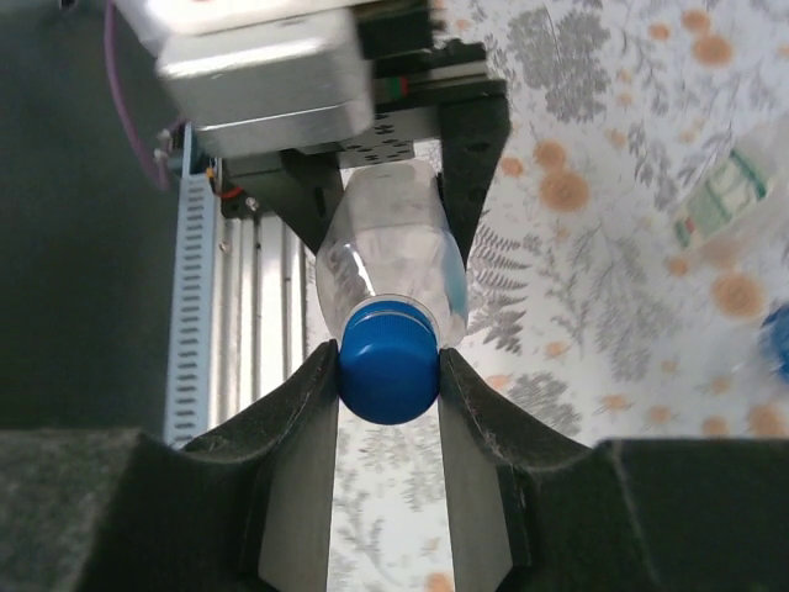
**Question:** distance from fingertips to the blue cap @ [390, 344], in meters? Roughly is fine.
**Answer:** 0.02m

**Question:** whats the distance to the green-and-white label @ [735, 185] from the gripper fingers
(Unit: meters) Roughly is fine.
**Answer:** 0.32m

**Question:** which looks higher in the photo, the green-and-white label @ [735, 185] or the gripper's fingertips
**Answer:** the green-and-white label @ [735, 185]

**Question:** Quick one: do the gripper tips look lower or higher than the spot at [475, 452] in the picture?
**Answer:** higher

